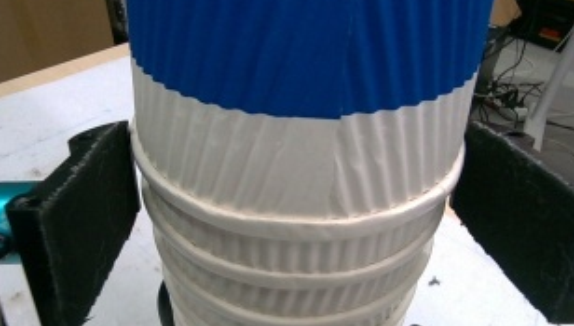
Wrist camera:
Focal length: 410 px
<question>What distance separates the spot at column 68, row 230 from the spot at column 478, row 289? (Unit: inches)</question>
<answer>The distance is about 12.2 in.</answer>
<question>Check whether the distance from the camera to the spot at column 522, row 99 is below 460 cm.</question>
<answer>yes</answer>
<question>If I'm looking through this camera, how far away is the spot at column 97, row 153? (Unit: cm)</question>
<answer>It's about 8.2 cm away.</answer>
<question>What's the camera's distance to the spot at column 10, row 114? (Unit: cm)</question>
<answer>The spot at column 10, row 114 sits about 46.5 cm away.</answer>
